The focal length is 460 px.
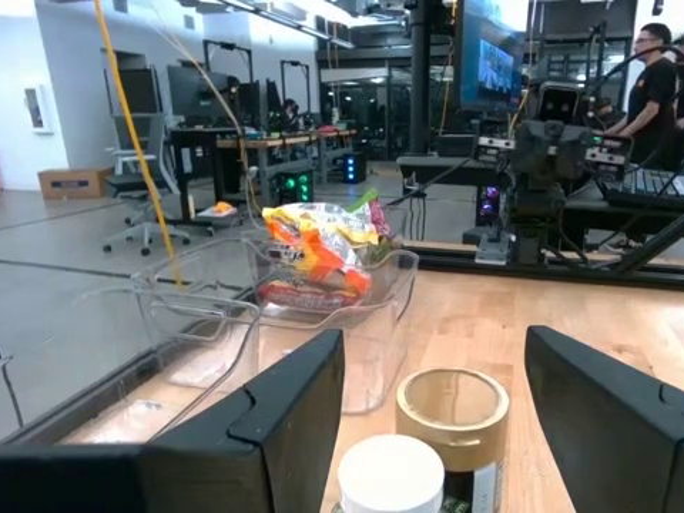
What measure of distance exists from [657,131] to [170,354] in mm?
3574

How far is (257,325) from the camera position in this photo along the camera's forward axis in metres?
0.372

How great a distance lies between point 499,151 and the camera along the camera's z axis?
0.561 meters

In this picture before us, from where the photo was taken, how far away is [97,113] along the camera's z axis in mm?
6060

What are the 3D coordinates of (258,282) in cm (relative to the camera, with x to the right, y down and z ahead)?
(-10.6, 3.4, 61.4)

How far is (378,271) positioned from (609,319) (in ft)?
0.997

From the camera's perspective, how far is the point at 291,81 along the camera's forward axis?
203.51 inches

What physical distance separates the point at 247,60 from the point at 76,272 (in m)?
2.833

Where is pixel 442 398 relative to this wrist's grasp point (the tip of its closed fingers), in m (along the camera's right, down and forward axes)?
(0.034, 0.057, 0.139)

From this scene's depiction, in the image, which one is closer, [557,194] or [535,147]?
[535,147]

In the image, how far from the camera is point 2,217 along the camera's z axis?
5202mm

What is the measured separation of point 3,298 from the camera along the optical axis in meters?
3.151

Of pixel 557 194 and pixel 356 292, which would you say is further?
pixel 557 194

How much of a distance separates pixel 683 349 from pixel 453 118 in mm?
807

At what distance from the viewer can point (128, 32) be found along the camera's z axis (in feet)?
17.800

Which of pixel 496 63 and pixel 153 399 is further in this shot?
pixel 496 63

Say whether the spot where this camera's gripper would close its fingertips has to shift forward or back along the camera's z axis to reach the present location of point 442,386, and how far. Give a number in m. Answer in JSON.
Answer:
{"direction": "forward", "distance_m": 0.142}

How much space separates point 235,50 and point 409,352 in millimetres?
5216

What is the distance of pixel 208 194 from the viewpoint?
461.6 centimetres

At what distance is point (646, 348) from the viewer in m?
0.478

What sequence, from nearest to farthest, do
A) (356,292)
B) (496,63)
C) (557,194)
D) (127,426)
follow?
1. (127,426)
2. (356,292)
3. (557,194)
4. (496,63)

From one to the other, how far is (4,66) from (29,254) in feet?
9.705

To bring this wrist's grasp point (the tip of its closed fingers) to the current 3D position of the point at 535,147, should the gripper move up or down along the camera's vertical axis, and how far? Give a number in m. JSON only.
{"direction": "up", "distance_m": 0.144}

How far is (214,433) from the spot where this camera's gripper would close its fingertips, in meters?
0.060

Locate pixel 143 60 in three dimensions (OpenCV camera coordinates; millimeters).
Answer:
(-2253, -2242, 5521)

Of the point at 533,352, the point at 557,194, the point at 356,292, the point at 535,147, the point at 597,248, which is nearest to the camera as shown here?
the point at 533,352

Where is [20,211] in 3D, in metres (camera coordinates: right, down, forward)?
(-3.523, -0.495, 5.441)
